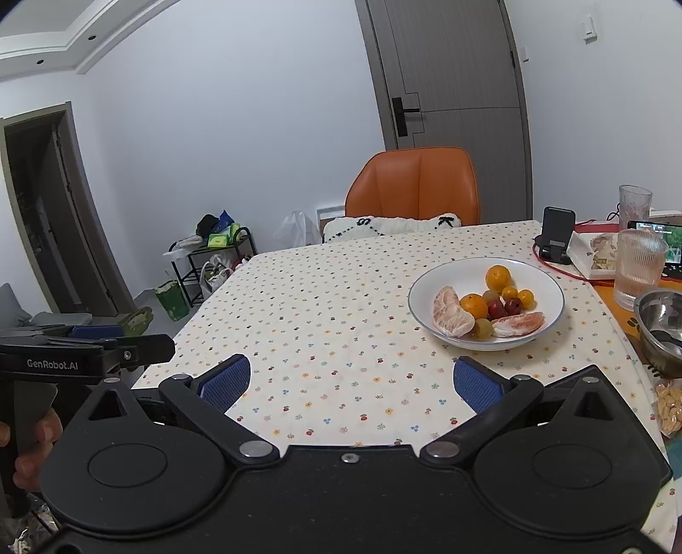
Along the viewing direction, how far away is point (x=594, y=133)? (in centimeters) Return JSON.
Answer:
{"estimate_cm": 86.0}
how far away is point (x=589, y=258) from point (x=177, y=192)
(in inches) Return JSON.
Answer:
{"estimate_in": 95.9}
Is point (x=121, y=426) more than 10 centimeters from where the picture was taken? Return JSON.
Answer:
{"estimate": false}
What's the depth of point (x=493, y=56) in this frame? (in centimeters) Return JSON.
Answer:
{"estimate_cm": 135.4}
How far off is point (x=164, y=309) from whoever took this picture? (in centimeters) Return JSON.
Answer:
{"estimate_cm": 231.8}
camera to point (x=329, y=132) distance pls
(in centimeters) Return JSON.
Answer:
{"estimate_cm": 174.9}
